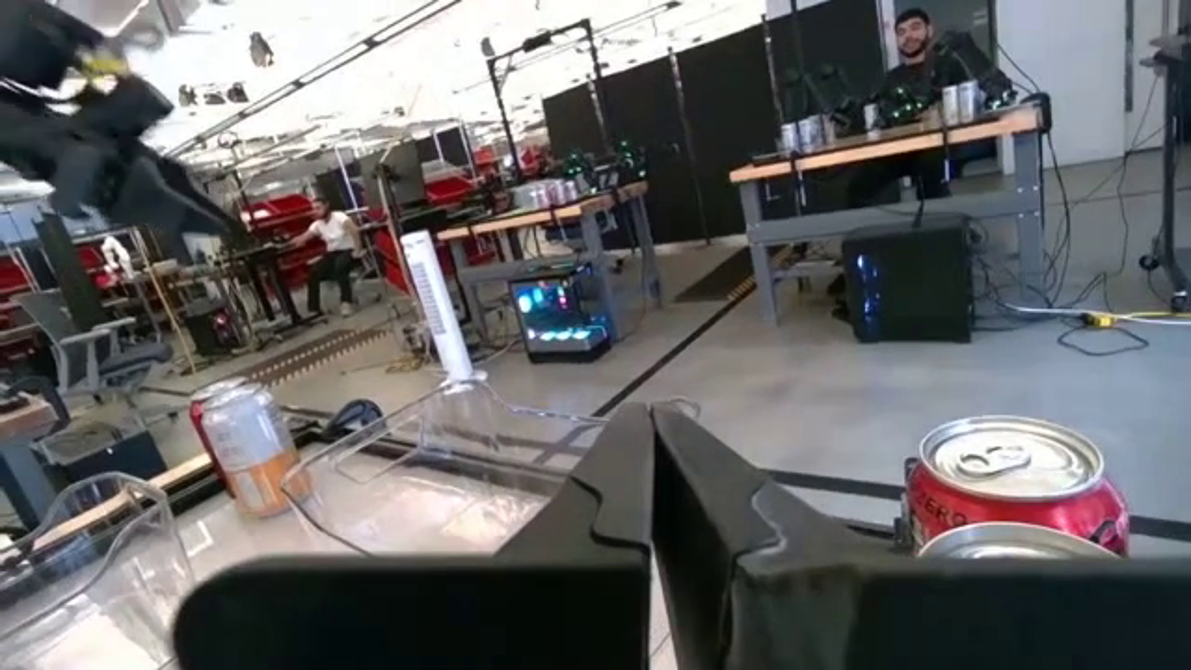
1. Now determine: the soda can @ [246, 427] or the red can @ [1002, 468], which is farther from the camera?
the soda can
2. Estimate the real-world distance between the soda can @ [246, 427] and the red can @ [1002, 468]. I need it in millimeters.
604 mm
